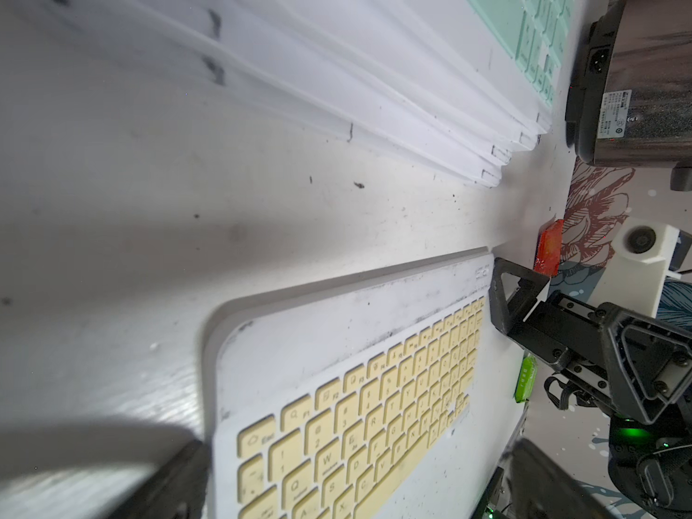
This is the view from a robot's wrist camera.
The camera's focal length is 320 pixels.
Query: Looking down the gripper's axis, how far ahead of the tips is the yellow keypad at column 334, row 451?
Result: 3.0 cm
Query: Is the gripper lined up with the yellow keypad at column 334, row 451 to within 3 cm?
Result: no
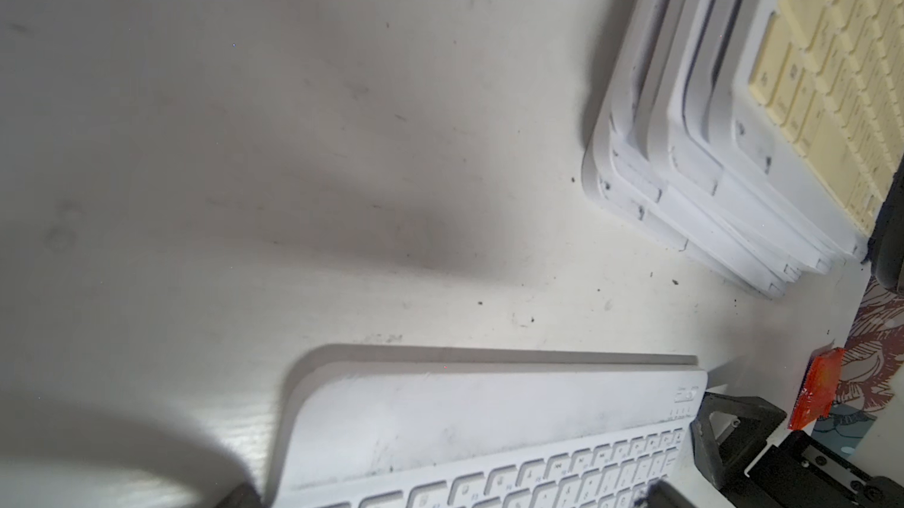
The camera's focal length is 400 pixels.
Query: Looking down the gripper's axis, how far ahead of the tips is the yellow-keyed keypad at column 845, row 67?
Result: 9.7 cm
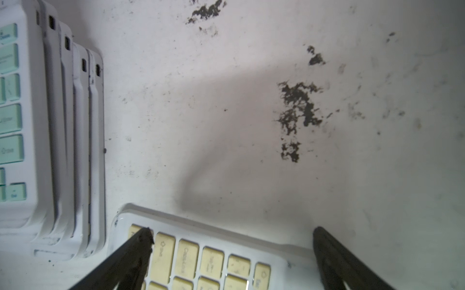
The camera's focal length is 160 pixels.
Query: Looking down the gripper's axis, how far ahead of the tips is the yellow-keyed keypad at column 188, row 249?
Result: 0.7 cm
